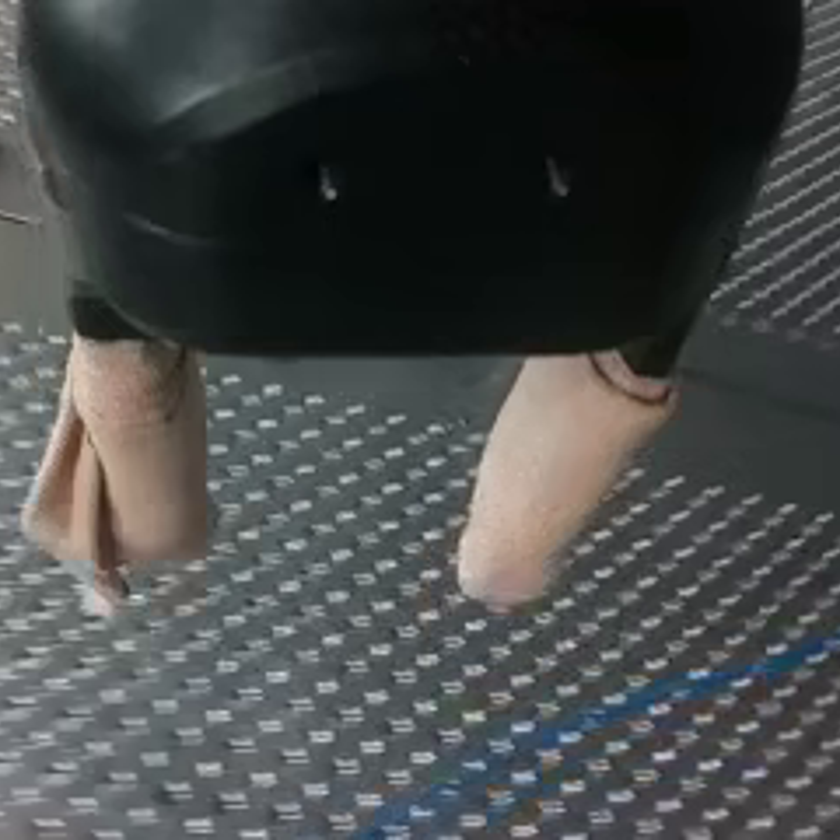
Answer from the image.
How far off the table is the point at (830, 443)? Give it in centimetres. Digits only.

0.0

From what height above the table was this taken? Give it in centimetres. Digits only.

37.2

